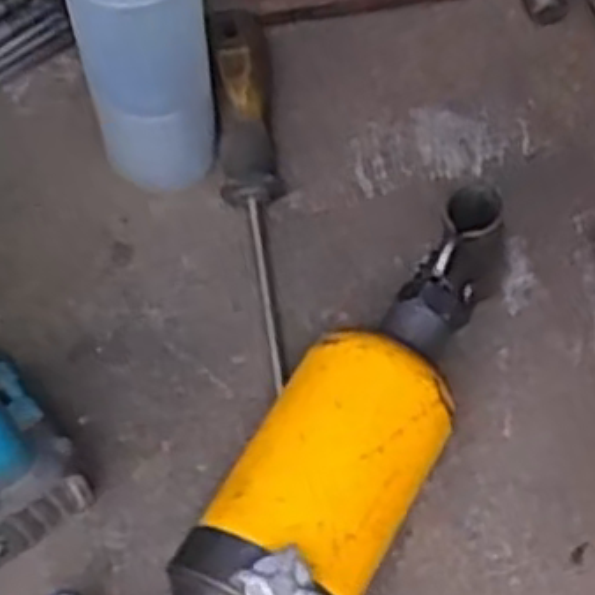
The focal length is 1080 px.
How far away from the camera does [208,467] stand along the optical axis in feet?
1.614

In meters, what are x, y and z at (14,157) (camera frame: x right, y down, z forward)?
(-0.143, -0.071, 0.571)

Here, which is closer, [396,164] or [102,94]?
[102,94]

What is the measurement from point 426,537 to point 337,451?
9.1cm

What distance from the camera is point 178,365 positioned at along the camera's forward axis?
1.687ft

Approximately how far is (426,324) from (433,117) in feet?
0.494

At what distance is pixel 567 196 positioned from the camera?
0.548m

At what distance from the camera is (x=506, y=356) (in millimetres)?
509

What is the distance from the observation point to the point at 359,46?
1.924ft

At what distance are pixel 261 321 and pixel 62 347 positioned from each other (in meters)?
0.093

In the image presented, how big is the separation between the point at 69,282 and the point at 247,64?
5.50 inches

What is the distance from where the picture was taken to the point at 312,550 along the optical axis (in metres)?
0.399

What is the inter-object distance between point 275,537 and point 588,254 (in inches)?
9.12

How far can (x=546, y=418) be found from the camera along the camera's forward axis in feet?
1.625

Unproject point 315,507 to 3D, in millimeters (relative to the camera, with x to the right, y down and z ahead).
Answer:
(7, 78, 401)

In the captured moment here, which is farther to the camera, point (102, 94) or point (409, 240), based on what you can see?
point (409, 240)

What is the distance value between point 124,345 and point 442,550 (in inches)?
6.96

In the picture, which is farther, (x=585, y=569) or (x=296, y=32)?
(x=296, y=32)

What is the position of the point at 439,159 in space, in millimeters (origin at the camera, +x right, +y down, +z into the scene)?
(74, -72, 558)

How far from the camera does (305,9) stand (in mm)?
590

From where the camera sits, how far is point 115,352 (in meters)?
0.518
